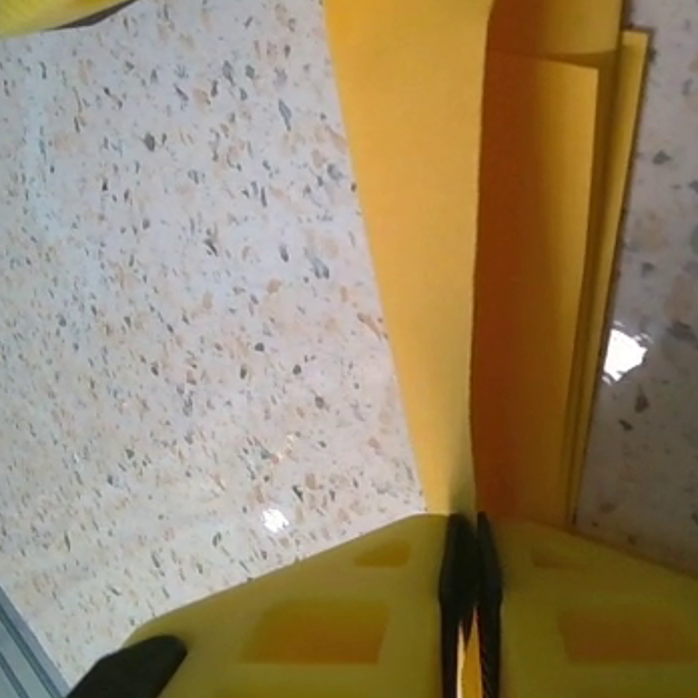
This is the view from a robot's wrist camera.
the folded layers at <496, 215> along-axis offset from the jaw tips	8 mm
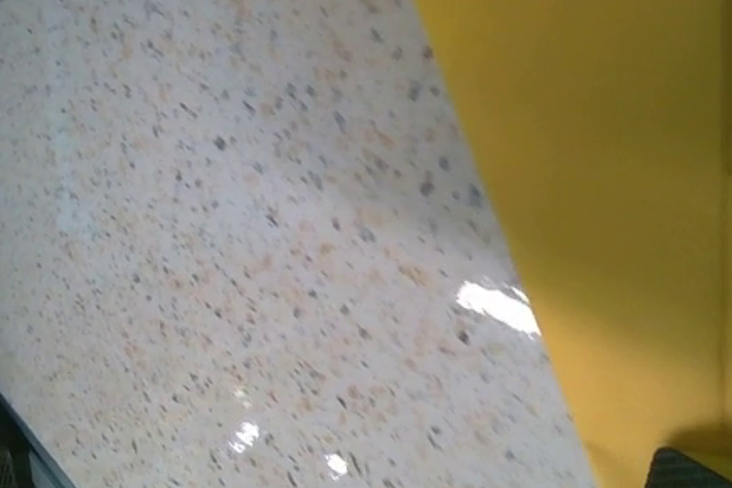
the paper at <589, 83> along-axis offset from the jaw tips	21 mm
